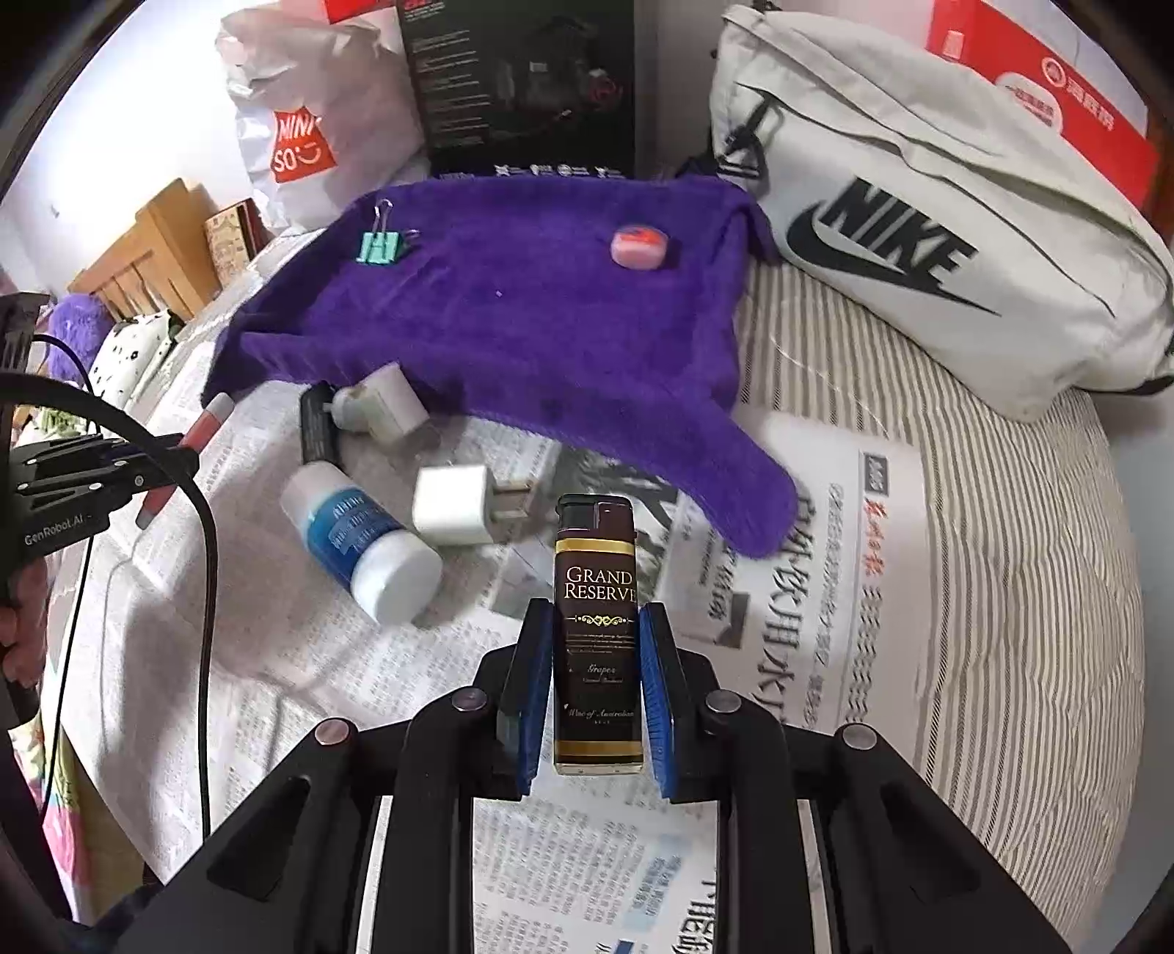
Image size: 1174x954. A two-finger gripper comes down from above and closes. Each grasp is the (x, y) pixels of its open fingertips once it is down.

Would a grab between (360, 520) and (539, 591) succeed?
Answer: No

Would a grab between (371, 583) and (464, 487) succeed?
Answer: No

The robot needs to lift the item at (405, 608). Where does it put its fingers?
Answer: [[329, 598], [384, 484]]

